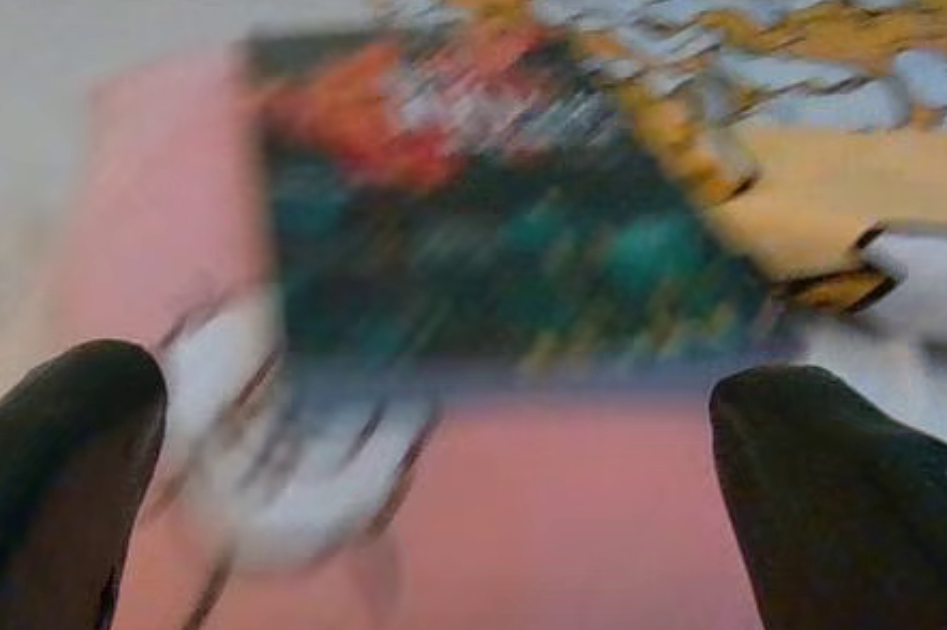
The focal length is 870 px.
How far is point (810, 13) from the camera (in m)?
0.883
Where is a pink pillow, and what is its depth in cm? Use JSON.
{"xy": [553, 618], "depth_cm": 19.7}
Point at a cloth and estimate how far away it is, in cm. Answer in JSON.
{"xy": [838, 86], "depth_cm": 70.4}
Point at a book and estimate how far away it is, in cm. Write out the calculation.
Location: (480, 232)
Edge pixels: (270, 217), (686, 198)
Span in the image = sqrt((686 - 270)^2 + (217 - 198)^2) = 416 px
Physical span: about 13.4 cm
Depth = focal length * physical span / span in the image = 870 * 13.4 / 416 = 28.0 cm
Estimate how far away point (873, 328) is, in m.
0.427
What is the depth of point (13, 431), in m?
0.076
